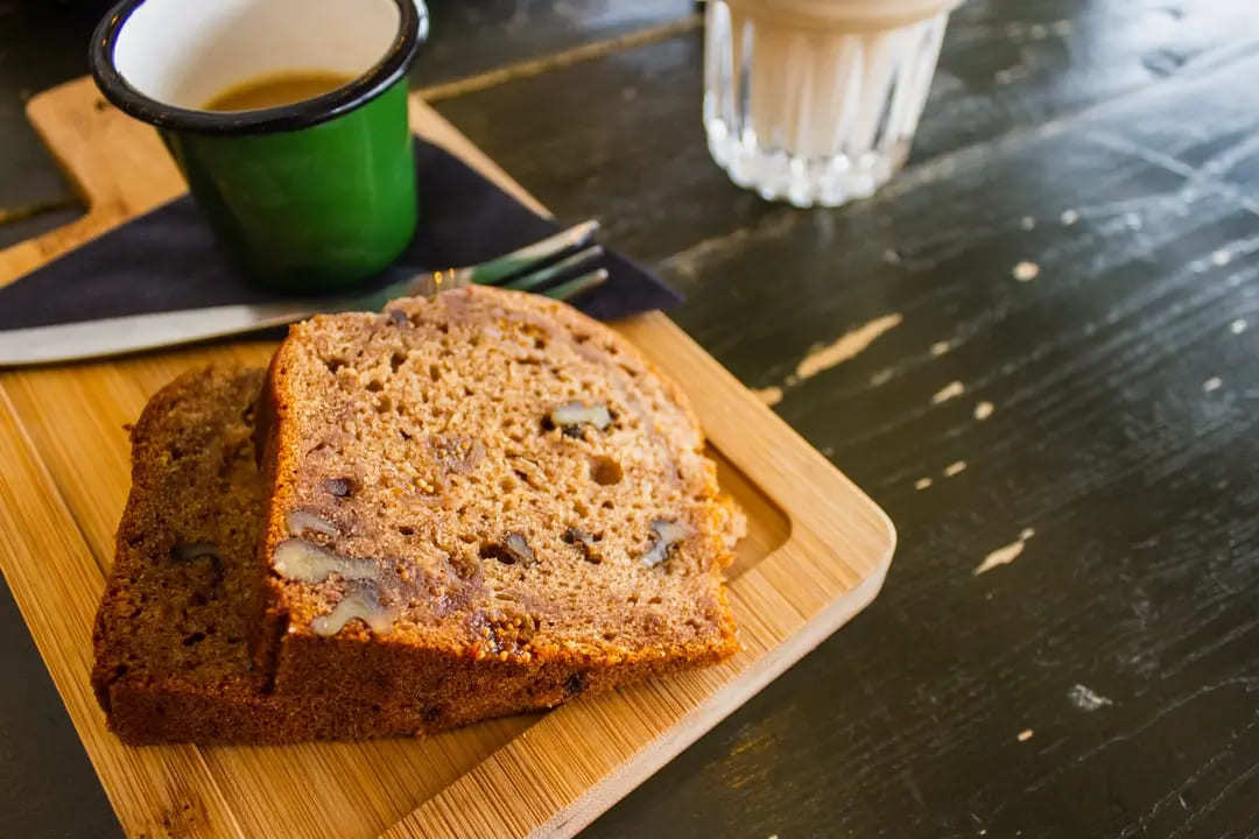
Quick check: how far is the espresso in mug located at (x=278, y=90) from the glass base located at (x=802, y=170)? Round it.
~14 centimetres
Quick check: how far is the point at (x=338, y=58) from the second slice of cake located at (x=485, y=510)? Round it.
~13 centimetres
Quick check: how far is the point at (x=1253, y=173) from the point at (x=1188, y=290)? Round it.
~6 centimetres
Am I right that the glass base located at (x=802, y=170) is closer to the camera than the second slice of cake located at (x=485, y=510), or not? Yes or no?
no
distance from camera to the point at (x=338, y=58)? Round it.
~34 centimetres
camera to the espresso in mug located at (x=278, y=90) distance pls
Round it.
~34 centimetres
